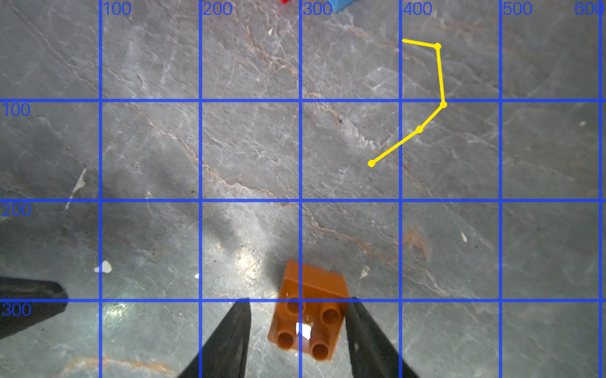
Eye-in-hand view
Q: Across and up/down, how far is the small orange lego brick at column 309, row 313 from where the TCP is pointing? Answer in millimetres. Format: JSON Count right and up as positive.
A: {"right_mm": 5, "up_mm": -2}
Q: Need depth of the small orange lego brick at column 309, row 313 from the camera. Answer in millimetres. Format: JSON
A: {"estimate_mm": 96}
